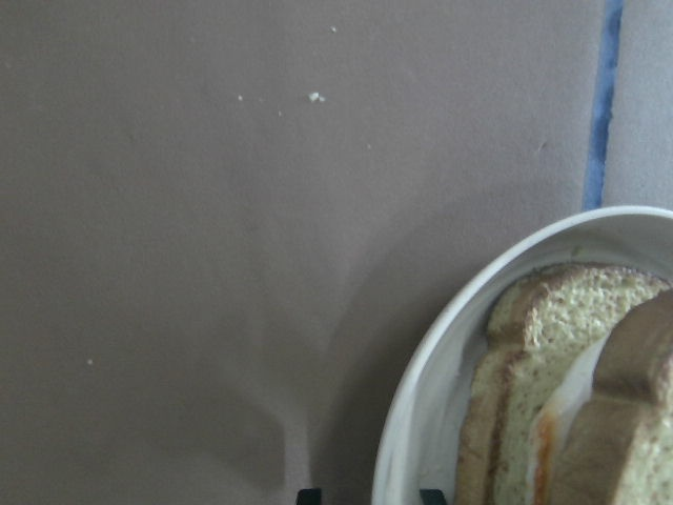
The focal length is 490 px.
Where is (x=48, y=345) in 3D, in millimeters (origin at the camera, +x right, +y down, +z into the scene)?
(-84, 26, 143)

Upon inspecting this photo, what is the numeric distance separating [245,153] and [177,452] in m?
0.098

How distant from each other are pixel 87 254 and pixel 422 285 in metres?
0.111

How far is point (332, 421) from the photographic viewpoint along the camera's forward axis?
17.1cm

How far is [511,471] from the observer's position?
0.503ft

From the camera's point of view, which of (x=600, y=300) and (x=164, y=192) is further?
(x=600, y=300)

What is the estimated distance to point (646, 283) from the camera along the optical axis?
0.179m

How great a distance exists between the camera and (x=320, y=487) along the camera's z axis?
17.0cm

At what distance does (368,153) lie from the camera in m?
0.171

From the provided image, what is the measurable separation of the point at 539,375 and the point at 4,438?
0.541ft

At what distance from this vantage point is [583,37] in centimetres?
19.8

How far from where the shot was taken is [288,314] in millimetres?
164

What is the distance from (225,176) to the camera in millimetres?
156

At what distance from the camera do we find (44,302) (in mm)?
142

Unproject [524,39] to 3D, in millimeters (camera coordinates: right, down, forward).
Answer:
(73, -84, 189)

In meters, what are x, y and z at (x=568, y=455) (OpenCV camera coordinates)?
(0.066, 0.057, 0.139)

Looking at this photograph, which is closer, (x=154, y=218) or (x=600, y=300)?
(x=154, y=218)

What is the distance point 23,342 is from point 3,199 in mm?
41

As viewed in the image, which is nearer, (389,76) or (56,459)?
(56,459)

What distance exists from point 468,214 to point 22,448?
6.45 inches

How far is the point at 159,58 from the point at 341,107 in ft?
0.194
